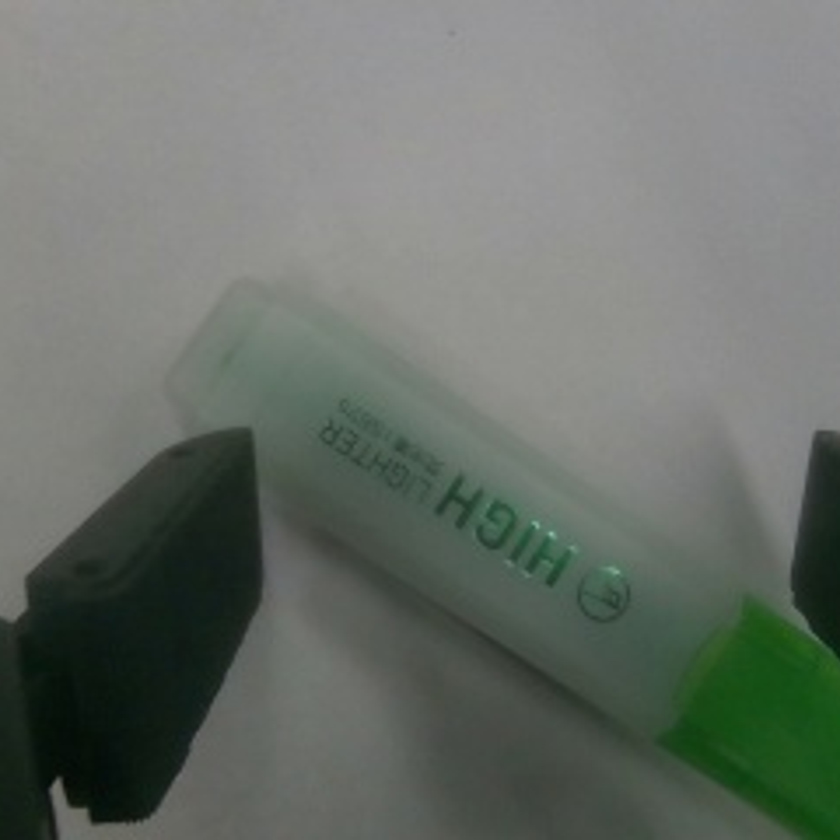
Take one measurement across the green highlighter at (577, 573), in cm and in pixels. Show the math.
Physical size ≈ 2.3 cm
Opposite edges: (526, 655), (617, 510)
Size in the image = √((617 − 526)² + (655 − 510)²) = 171 px
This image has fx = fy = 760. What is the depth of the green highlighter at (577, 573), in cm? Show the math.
Distance = focal length × physical size / size in the image = 760 × 2.3 / 171 = 10.2 cm
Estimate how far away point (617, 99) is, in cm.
12.0
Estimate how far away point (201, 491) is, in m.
0.075
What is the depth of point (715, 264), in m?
0.118
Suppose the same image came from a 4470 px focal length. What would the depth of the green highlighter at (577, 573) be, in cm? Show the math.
Distance = focal length × physical size / size in the image = 4470 × 2.3 / 171 = 60.1 cm
